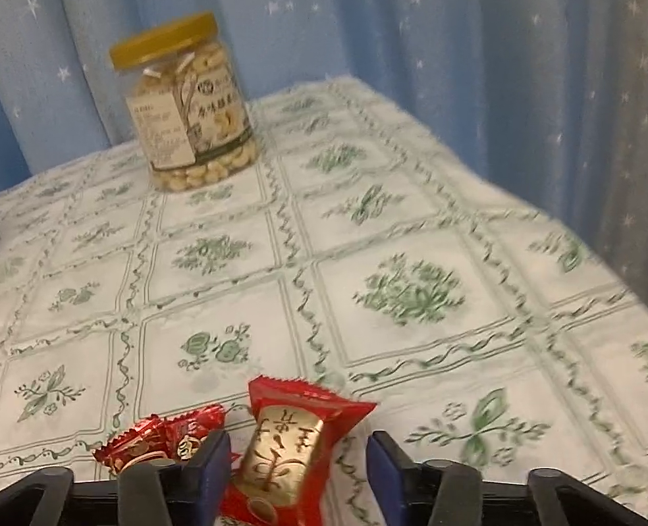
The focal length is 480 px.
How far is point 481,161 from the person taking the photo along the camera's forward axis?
2.708 feet

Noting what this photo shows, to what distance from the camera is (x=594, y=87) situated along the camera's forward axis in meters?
0.787

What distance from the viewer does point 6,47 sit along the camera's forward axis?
19.52 inches

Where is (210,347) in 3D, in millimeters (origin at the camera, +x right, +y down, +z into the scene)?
(-58, 42, 243)

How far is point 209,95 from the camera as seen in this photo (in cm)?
37.4

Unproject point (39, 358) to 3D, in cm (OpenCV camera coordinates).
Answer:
(-17.5, 5.5, 26.2)

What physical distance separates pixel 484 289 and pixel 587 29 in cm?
74.1

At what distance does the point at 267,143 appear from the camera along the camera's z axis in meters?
0.450

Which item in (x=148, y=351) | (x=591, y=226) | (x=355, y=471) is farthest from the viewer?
(x=591, y=226)

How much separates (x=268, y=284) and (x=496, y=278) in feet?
0.404

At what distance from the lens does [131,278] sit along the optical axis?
12.22 inches

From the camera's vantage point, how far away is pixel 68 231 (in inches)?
15.77

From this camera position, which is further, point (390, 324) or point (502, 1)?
point (502, 1)

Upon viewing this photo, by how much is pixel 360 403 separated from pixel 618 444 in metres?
0.103

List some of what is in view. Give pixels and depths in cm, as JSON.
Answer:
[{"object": "red-and-gold wrapped candy", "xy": [286, 461], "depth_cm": 15.1}]

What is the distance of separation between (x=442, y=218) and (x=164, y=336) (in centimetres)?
17.2

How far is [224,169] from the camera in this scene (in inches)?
15.99

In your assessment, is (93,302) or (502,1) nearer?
(93,302)
